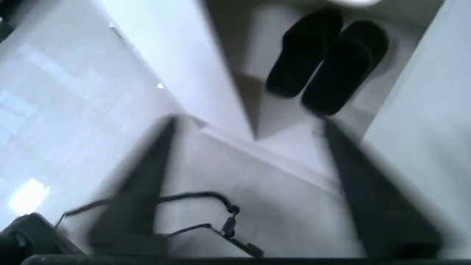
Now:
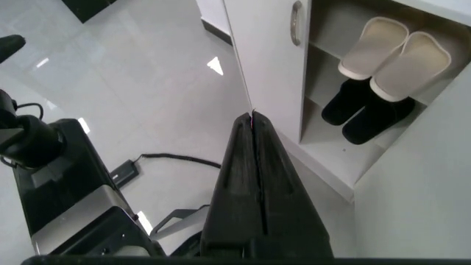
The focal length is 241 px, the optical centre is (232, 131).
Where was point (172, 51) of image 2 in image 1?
[87, 75]
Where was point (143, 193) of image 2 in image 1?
out of view
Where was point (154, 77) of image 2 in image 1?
[70, 110]
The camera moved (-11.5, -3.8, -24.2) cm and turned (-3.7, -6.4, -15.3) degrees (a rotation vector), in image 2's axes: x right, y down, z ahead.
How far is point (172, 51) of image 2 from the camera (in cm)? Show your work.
Same point in image 1: (87, 75)
Lens distortion: small
Without the rotation = (87, 75) rotated by (3.7, 6.4, 15.3) degrees = (139, 30)
Parallax in x = 139 − 172 = -33 px
Pixels from centre = 139 − 232 = -93 px
Depth = (focal length × move right − pixels from centre × move ahead) ÷ parallax = (241 × (-11.5) − (-93) × (-24.2)) ÷ (-33) = (-2771.5 − 2250.6) ÷ (-33) = -5022.1 ÷ (-33) = 152.2 cm
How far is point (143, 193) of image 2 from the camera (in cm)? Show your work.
Same point in image 1: out of view, so can't triangulate
Estimated depth ≈ 113.9 cm
